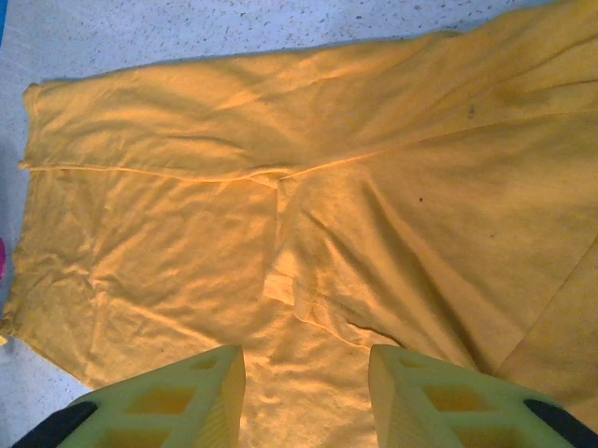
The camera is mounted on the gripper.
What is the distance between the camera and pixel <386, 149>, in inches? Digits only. 8.9
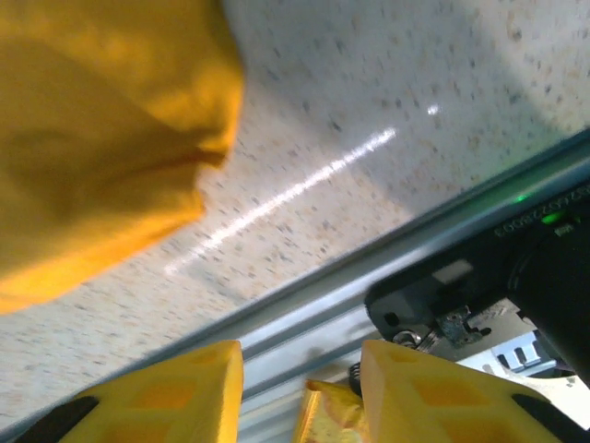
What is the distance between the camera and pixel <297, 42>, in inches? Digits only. 5.4
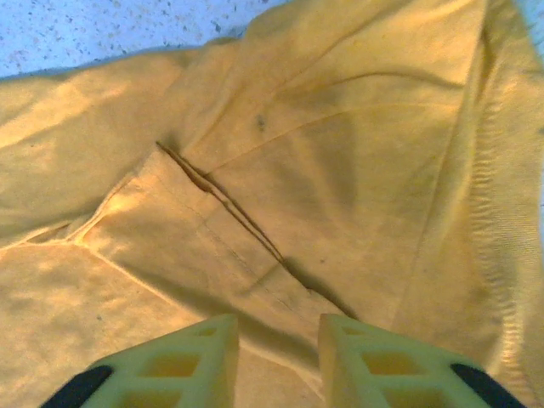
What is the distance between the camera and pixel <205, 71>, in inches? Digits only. 7.0
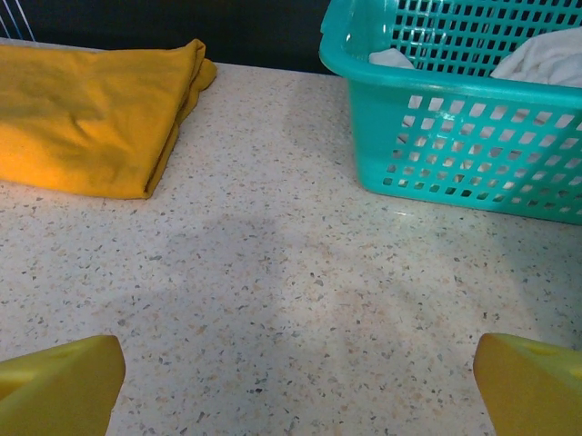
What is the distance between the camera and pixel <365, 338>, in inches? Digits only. 7.3
